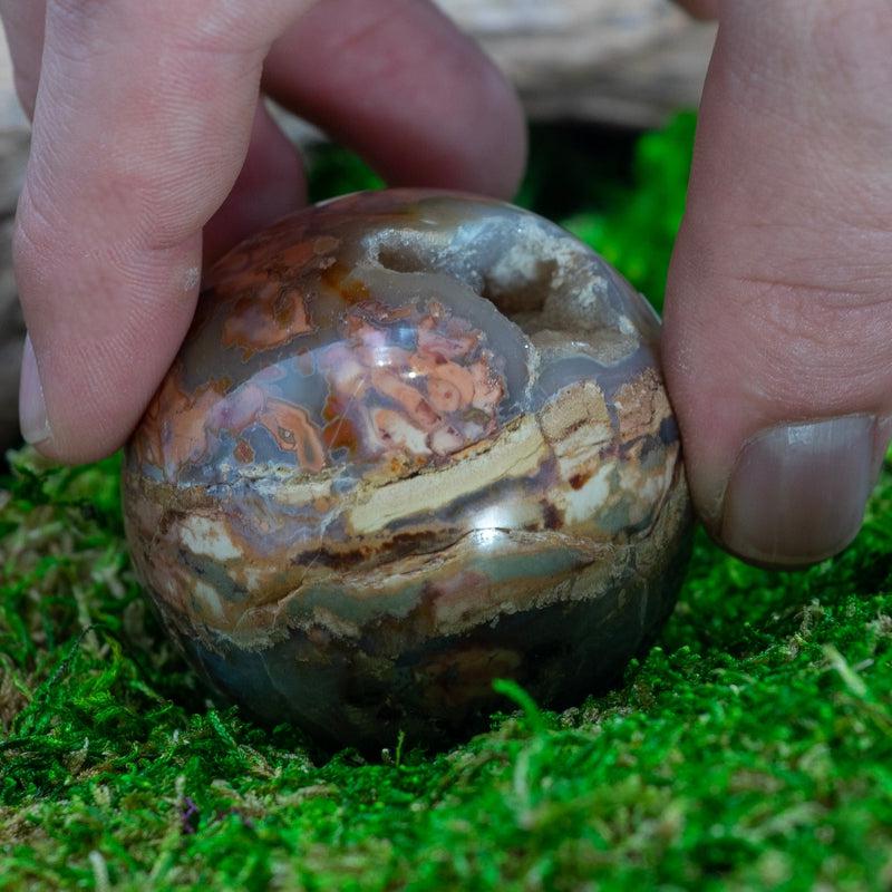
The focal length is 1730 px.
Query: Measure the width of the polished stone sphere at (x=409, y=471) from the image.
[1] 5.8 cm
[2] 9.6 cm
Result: 1
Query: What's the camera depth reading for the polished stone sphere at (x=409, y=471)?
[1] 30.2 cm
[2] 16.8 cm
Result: 2
